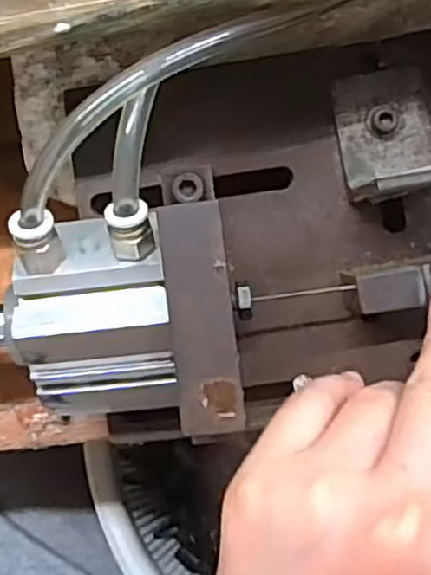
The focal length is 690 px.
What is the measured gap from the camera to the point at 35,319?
0.729 ft

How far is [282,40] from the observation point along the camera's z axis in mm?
290

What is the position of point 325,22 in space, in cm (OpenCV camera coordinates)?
(4.6, -11.3, 28.6)

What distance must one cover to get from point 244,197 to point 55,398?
4.23 inches

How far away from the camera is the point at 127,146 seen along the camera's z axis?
0.212m

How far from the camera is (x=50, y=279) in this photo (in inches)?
8.84

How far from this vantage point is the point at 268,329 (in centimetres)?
28.3

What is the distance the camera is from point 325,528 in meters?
0.179

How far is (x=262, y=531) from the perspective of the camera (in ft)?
0.608

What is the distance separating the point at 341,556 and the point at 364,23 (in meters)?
0.211

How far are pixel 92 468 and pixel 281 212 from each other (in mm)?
270

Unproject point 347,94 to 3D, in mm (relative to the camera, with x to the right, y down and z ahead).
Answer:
(51, -77, 271)

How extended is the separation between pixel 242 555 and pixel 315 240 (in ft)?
0.431

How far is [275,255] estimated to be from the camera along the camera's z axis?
281mm

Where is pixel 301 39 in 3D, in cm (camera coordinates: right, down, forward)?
(3.6, -10.7, 29.0)

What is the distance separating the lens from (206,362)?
0.213 metres
